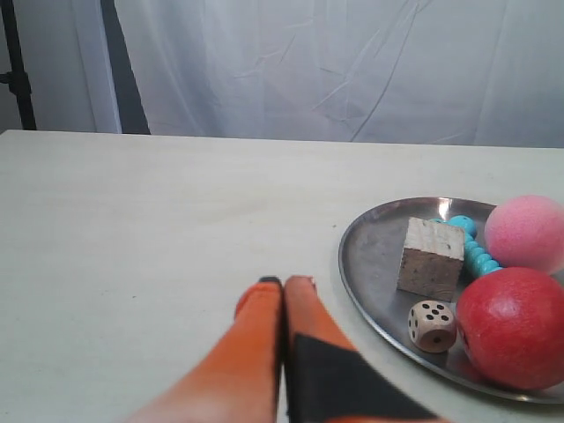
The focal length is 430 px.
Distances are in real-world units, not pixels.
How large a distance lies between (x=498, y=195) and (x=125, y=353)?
1.564ft

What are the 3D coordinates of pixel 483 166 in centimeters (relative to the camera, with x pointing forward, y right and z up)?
(64.2, 29.8, 3.8)

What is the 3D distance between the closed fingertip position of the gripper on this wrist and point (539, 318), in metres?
0.23

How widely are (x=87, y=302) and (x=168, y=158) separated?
291 mm

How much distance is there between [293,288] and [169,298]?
0.982ft

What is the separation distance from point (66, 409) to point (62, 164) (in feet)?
1.29

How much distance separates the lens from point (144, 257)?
0.43 m

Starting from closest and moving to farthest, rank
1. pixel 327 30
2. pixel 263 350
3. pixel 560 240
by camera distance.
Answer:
1. pixel 263 350
2. pixel 560 240
3. pixel 327 30

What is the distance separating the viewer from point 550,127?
80.8 centimetres

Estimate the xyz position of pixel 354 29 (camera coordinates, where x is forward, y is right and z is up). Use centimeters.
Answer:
(71.5, 12.2, 26.6)

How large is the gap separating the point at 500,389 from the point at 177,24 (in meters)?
0.68

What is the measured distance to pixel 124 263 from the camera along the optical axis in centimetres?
42.0

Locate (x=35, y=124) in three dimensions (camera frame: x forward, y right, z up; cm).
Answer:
(80.7, -45.1, 12.4)

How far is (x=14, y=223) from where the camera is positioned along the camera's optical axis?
47.2 centimetres

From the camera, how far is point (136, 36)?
75.5 centimetres

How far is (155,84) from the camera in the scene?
80.4cm

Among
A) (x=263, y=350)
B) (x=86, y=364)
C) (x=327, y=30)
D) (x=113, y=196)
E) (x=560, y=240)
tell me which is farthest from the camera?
(x=327, y=30)

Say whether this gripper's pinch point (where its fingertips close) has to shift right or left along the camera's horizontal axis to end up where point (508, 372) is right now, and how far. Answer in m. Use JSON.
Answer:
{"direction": "right", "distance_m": 0.149}

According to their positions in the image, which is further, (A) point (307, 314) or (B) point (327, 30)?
(B) point (327, 30)

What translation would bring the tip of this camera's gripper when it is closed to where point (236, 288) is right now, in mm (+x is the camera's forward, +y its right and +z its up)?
(273, -41, -56)

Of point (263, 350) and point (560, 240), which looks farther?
point (560, 240)

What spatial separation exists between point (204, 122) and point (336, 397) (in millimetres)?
802

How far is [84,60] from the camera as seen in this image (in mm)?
922

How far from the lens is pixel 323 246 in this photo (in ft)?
1.49

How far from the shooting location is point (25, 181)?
553mm

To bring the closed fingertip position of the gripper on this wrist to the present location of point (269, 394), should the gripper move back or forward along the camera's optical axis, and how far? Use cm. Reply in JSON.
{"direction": "back", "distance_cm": 5.4}

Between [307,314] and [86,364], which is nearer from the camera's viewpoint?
[307,314]
